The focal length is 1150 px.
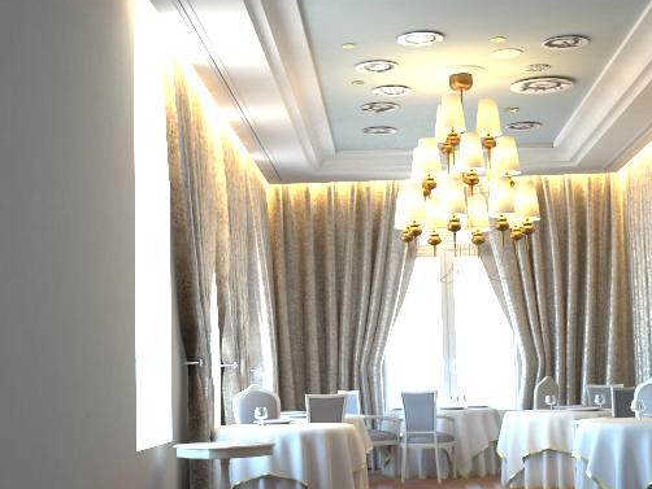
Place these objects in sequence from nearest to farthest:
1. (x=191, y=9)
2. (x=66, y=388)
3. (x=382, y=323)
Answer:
1. (x=66, y=388)
2. (x=191, y=9)
3. (x=382, y=323)

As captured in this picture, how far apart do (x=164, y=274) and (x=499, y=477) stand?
19.7ft

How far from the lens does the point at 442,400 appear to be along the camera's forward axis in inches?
901

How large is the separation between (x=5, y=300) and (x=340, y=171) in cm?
1035

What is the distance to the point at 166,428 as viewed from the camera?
991cm

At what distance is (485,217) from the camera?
39.2ft

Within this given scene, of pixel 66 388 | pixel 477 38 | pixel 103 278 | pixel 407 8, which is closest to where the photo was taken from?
pixel 66 388

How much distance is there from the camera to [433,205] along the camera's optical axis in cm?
1193

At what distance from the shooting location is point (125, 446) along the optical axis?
8174mm

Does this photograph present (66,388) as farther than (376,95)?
No

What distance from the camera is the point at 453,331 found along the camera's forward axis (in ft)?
54.5

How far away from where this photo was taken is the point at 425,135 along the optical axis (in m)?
14.7

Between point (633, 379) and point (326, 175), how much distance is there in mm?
5165

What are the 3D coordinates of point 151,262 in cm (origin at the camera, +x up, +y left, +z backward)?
(-16, 153, -1007)

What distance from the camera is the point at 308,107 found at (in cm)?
1272

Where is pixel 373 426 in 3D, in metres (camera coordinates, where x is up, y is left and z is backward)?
(-2.55, -0.66, -16.11)

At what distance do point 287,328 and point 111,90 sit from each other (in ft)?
28.0

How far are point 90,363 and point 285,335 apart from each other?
9.00 m

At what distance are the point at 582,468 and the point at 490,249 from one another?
21.7 feet

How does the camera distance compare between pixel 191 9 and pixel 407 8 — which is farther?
pixel 407 8

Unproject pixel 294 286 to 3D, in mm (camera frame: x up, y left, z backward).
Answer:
(-599, 459, -16592)

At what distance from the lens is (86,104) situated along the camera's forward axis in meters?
7.40

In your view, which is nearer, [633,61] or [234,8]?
[234,8]
